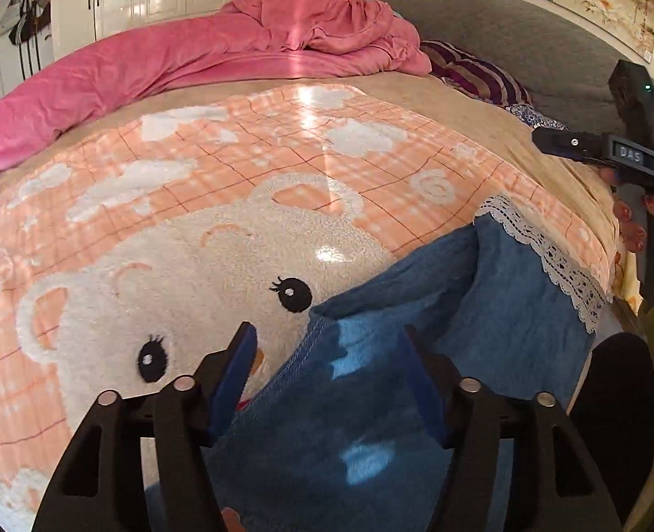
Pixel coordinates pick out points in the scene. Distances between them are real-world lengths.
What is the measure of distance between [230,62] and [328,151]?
45.9 cm

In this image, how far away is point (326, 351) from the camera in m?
0.160

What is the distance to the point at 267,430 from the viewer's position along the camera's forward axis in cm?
13.1

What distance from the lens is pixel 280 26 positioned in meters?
0.549

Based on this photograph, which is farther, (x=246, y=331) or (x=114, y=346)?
(x=114, y=346)

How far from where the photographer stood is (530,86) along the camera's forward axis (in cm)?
79.4

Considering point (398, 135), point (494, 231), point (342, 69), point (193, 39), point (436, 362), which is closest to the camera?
point (436, 362)

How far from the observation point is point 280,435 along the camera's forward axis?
5.11 inches

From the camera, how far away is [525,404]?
0.064 m

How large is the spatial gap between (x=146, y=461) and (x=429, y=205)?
349 mm

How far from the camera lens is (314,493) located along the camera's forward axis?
0.107 metres

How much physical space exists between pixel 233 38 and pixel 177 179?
542mm

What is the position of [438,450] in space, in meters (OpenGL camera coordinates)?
(0.059, -0.098, -0.116)

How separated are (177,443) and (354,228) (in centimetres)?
23.1

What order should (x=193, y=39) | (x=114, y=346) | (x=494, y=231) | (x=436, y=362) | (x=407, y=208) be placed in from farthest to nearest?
(x=193, y=39)
(x=407, y=208)
(x=494, y=231)
(x=114, y=346)
(x=436, y=362)

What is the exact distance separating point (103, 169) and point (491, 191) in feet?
1.791

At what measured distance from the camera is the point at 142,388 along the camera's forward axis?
0.144m

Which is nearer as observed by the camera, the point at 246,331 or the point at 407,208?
the point at 246,331

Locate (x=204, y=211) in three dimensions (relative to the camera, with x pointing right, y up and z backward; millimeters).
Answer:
(-120, 52, -251)

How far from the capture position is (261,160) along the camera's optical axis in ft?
1.009

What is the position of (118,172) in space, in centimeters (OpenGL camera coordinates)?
(-27.3, 12.0, -27.6)

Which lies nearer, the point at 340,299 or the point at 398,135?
the point at 340,299

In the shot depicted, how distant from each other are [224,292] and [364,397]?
0.415 ft
